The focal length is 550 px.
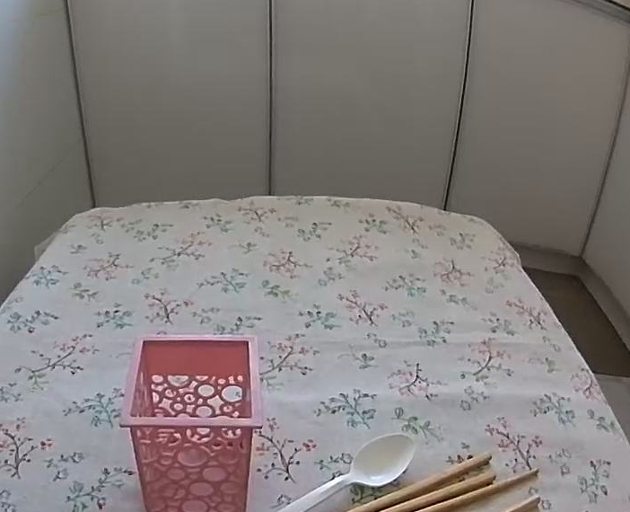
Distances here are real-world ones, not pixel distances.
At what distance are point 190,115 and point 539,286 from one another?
91.5cm

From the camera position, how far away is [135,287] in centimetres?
56.4

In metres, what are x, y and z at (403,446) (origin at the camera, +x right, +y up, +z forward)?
(0.069, -0.137, 0.392)

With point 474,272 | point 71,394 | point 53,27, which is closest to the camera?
point 71,394

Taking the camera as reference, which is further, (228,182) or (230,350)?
(228,182)

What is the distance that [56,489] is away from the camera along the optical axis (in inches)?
12.95

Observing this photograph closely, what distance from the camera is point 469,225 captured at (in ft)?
2.550

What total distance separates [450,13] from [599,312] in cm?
77.8

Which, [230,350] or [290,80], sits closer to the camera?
[230,350]

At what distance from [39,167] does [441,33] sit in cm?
82.5

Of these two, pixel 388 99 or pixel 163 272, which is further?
pixel 388 99

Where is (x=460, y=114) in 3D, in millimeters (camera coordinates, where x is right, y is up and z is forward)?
(324, 323, 1169)

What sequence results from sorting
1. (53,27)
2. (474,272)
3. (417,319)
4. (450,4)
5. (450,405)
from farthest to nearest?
(450,4) > (53,27) > (474,272) > (417,319) > (450,405)

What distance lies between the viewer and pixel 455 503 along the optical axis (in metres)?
0.365

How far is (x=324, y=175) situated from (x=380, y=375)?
793 millimetres

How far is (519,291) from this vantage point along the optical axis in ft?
2.114

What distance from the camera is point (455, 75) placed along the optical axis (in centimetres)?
112.9

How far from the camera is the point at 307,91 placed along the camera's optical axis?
1.132 metres

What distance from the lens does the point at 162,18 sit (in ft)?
3.383

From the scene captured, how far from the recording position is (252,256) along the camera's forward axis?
63.5cm

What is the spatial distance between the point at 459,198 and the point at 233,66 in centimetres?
56.9

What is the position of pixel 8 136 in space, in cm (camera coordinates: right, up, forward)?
(-45.4, 21.7, 76.5)

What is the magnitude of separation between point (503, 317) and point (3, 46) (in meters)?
0.793
